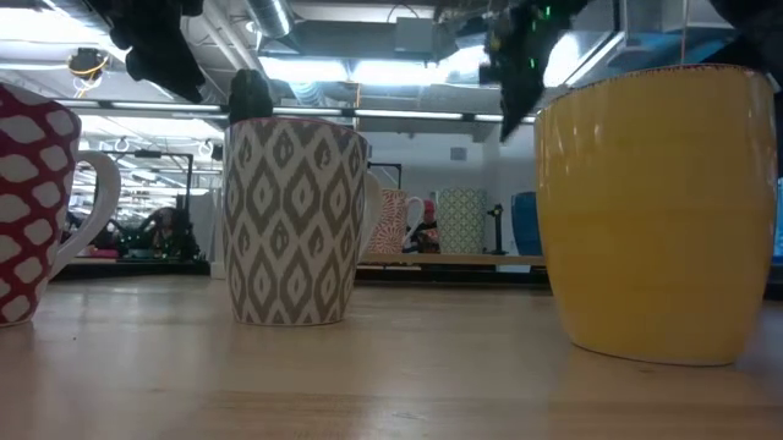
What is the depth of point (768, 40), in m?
0.438
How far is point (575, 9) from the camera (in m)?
0.657
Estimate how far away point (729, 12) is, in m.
0.461
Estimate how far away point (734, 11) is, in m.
0.458
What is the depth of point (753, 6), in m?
0.448
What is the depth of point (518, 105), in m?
0.679
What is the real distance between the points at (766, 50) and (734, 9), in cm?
6.2
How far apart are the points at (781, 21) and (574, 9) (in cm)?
28.8
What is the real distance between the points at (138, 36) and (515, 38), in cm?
57.9
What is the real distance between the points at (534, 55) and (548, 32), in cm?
4.2
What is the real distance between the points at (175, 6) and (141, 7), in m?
0.031
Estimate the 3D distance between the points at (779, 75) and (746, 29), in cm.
6.7
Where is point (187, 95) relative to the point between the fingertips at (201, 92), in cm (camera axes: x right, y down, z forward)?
-2.3, 0.0, 1.4
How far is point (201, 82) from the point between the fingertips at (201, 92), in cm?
2.7
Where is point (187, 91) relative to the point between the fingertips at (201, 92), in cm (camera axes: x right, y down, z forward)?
-2.3, -0.6, 1.5
